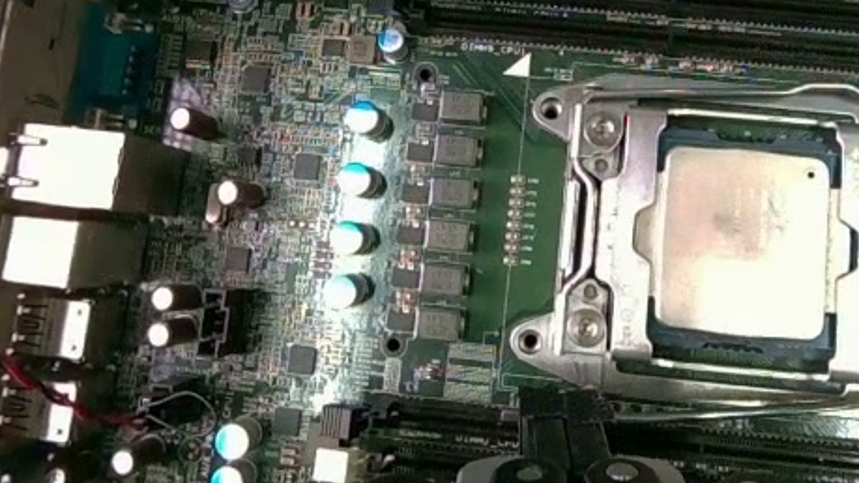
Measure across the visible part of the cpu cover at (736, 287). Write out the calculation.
Real size ≈ 7.4 cm
Opposite edges: (732, 402), (743, 88)
Apparent size = √((743 − 732)² + (402 − 88)²) = 314 px
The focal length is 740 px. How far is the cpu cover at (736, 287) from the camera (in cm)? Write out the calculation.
Depth = focal length × real size ÷ apparent size = 740 × 7.4 ÷ 314 = 17.4 cm
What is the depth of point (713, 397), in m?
0.171
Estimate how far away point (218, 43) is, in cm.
18.9
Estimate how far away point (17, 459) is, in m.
0.162
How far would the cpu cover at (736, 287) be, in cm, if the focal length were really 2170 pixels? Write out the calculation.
Depth = focal length × real size ÷ apparent size = 2170 × 7.4 ÷ 314 = 51.1 cm
